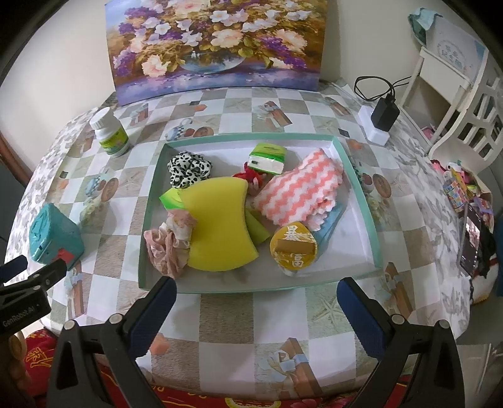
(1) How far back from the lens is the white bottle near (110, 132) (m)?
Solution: Approx. 0.26 m.
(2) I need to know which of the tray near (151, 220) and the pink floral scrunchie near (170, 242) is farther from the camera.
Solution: The tray.
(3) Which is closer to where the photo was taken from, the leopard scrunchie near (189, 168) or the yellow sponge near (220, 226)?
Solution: The yellow sponge.
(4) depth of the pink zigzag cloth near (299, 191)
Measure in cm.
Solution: Approx. 21 cm.
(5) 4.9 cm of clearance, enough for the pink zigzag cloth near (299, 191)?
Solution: No.
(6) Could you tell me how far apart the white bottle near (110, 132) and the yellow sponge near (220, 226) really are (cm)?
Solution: Approx. 30 cm.
